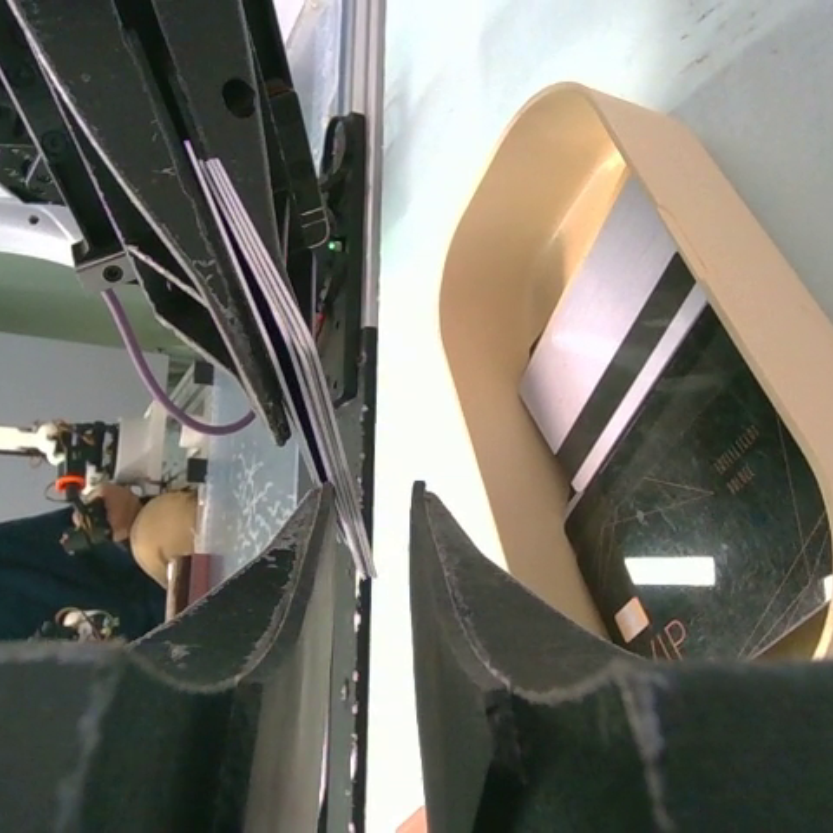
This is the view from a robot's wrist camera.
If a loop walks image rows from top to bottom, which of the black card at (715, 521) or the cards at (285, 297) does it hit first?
The cards
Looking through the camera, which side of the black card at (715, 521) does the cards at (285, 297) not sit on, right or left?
Right
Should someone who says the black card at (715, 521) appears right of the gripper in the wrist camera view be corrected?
No
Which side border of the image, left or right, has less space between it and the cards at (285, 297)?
Left
